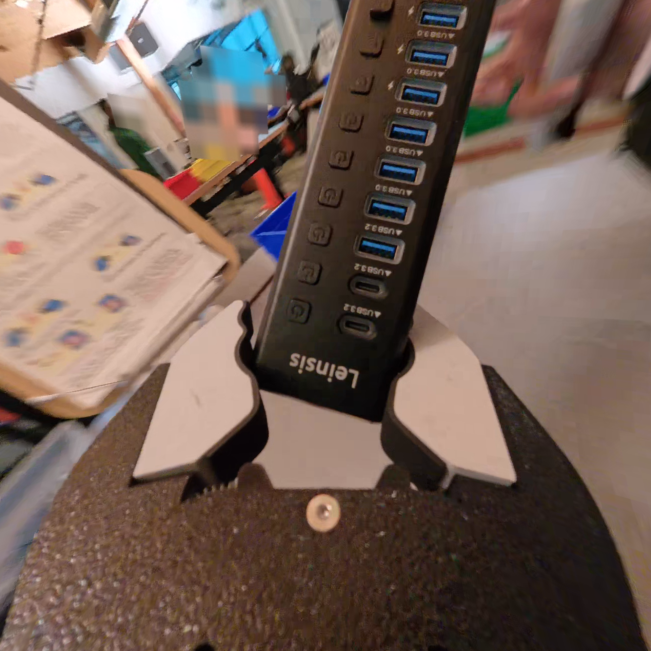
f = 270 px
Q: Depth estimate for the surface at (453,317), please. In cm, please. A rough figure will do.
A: 32 cm.
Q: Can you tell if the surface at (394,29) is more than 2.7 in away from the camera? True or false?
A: True
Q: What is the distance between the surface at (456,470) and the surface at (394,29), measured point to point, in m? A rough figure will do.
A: 0.14 m
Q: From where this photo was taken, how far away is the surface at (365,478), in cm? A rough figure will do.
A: Somewhere near 25 cm.
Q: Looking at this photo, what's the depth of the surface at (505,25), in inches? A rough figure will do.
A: It's roughly 7 in from the lens.
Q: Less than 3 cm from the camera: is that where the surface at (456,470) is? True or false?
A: False
